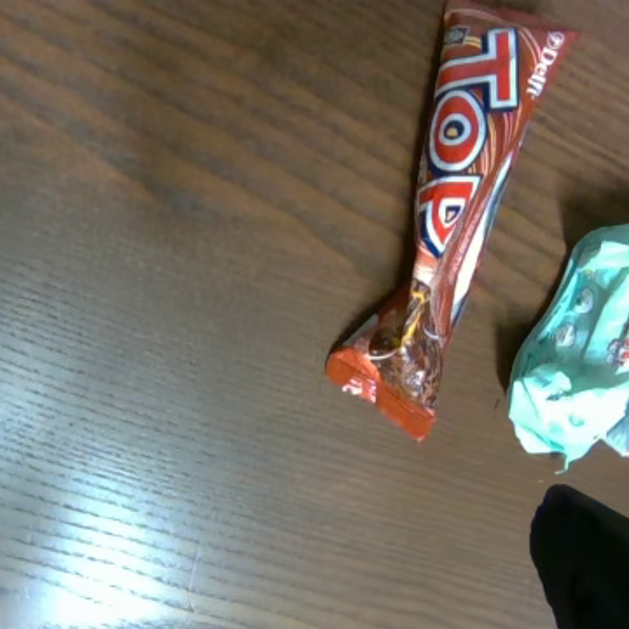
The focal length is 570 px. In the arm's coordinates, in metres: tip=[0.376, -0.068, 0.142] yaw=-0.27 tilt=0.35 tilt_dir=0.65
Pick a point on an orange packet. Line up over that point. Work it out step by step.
Orange packet: at (504, 49)
Going straight down, the gripper lands at: (181, 332)
Offset right in the picture ≈ 0.121 m
Offset up in the picture ≈ 0.112 m
Picture right, in the arm's axes = (cos(yaw), sin(yaw)) = (cos(-0.27), sin(-0.27)) = (0.964, -0.267)
Picture up, in the arm's axes = (-sin(yaw), cos(yaw)) = (0.267, 0.964)
Move = offset right × picture right + offset up × picture up = 0.121 × (0.964, -0.267) + 0.112 × (0.267, 0.964) = (0.147, 0.076) m
Goal = tip + move = (0.376, -0.068) + (0.147, 0.076) = (0.523, 0.008) m
Distance to move = √(0.147² + 0.076²) = 0.165 m
Lined up to begin with (within 0.02 m)? 0.165 ≥ 0.02, so no
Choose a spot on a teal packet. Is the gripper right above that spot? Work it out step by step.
Teal packet: at (580, 366)
Going straight down, the gripper lands at: (181, 332)
Offset right in the picture ≈ 0.166 m
Offset up in the picture ≈ -0.013 m
Picture right, in the arm's axes = (cos(yaw), sin(yaw)) = (cos(-0.27), sin(-0.27)) = (0.964, -0.267)
Picture up, in the arm's axes = (-sin(yaw), cos(yaw)) = (0.267, 0.964)
Move = offset right × picture right + offset up × picture up = 0.166 × (0.964, -0.267) + (-0.013) × (0.267, 0.964) = (0.157, -0.057) m
Goal = tip + move = (0.376, -0.068) + (0.157, -0.057) = (0.533, -0.125) m
Distance to move = √(0.157² + (-0.057)²) = 0.167 m
Lined up (within 0.02 m)? 0.167 ≥ 0.02, so no
